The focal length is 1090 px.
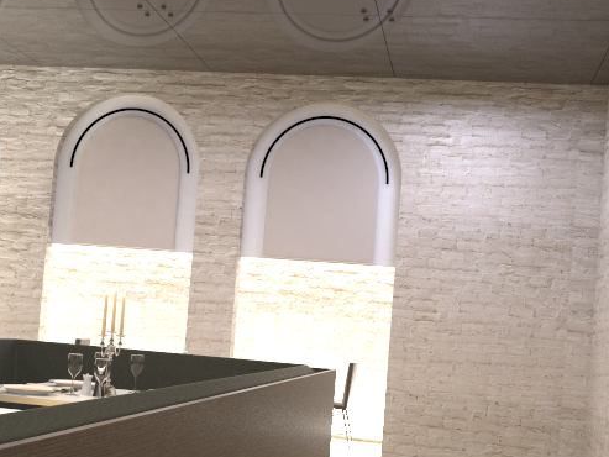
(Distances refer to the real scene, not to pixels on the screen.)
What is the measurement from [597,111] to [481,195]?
138cm

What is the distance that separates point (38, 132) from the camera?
11855mm

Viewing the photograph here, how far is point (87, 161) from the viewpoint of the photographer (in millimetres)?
11829

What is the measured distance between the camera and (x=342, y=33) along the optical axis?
9.81 m

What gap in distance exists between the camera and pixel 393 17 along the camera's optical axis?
921 centimetres

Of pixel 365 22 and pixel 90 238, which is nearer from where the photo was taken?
pixel 365 22

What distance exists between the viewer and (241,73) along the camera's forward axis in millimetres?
11594

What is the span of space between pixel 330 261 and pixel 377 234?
56 cm

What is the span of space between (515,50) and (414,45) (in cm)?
89

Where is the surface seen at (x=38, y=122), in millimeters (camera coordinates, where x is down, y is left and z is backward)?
(-1156, 2904, -11861)

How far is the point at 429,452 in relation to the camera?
35.9 ft

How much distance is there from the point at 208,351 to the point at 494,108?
151 inches

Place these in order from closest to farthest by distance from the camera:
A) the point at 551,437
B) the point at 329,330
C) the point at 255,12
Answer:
the point at 255,12 → the point at 551,437 → the point at 329,330

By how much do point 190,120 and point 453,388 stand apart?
154 inches

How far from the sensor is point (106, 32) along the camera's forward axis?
10.3 meters

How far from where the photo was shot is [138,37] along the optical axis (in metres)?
10.4

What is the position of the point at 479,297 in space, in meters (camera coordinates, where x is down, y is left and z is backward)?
(0.69, -1.74, -11.02)

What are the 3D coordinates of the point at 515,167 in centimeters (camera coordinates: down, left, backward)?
(-60, -210, -1110)

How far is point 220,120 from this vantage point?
1157 centimetres

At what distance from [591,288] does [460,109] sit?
2199 millimetres

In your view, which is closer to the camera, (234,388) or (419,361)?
(234,388)

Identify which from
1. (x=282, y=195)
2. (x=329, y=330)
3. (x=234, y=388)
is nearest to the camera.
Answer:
(x=234, y=388)

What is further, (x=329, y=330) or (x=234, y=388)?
(x=329, y=330)
